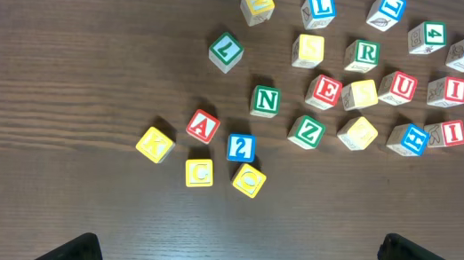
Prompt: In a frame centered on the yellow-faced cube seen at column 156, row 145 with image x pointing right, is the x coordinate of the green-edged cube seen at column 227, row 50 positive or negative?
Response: positive

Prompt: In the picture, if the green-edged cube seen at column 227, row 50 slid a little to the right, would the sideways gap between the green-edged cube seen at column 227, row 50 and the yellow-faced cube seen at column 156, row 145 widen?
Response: yes

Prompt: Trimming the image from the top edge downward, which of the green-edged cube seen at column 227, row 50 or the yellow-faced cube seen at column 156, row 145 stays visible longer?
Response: the yellow-faced cube

